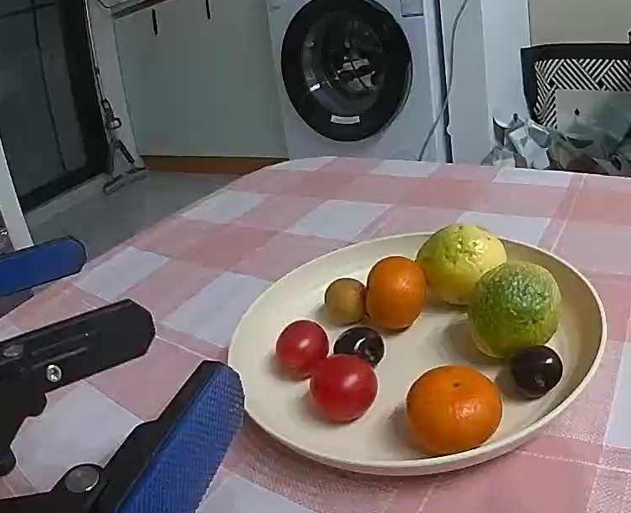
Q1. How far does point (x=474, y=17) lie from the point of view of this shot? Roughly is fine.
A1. 4 feet.

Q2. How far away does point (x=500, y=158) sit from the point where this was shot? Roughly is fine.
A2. Roughly 5 feet.

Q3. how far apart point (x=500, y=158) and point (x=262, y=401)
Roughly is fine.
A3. About 4 feet, straight-line.

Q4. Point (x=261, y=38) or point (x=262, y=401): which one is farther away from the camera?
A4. The farther one is point (x=261, y=38).

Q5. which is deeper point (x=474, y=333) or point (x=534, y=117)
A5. That's point (x=534, y=117).

